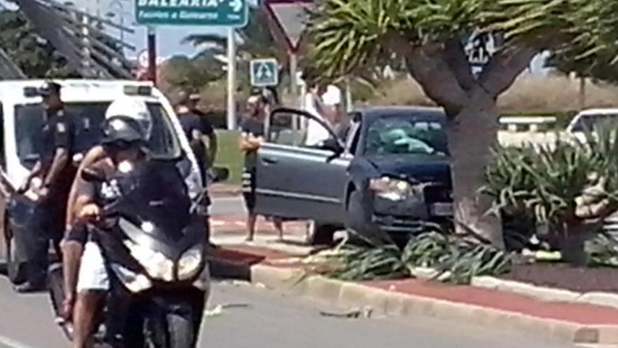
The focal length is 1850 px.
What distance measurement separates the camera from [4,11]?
2013 inches

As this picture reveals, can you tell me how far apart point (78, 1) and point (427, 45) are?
60.4 ft

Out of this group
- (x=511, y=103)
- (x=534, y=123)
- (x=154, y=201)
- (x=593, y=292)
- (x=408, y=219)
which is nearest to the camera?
(x=154, y=201)

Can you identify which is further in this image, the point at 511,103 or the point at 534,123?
the point at 511,103

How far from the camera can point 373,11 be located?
16.2m

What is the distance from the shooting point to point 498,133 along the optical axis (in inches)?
707

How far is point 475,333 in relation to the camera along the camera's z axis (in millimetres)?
13860

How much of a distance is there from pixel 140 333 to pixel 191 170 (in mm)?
4935

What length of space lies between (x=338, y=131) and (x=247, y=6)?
3.30m

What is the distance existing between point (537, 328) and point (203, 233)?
15.5ft

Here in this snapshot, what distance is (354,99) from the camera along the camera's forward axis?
44248 mm

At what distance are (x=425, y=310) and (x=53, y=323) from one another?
9.76ft

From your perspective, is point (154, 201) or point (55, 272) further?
point (55, 272)

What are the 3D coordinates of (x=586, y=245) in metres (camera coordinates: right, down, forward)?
(2.46, 0.63, 16.37)

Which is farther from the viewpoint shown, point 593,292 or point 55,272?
point 593,292

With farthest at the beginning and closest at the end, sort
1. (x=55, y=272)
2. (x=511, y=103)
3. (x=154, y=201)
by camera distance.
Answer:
(x=511, y=103) → (x=55, y=272) → (x=154, y=201)

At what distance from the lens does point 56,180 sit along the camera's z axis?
14157mm

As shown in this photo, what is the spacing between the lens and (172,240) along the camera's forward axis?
925cm

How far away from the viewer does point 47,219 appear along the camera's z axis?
1475cm

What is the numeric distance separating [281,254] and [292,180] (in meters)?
0.91

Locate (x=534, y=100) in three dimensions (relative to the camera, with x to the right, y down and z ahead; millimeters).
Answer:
(8087, -2627, 66182)

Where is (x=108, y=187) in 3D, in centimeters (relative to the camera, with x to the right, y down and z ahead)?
(-103, 7, 953)

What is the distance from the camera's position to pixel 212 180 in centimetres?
1772
